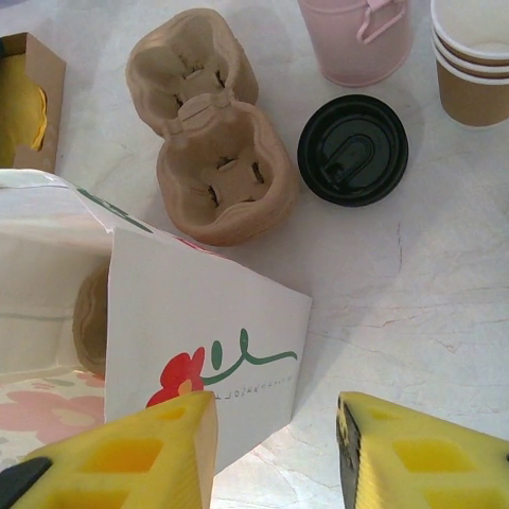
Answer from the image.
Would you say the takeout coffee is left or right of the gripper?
Easy: right.
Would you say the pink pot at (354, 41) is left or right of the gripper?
Easy: right.
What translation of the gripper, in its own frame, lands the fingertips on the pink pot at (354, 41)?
It's 6.7 cm right, 8.0 cm up and 31.5 cm forward in the gripper's frame.
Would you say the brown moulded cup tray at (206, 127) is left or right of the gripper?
Easy: left.
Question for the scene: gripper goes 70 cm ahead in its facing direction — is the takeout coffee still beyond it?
nope
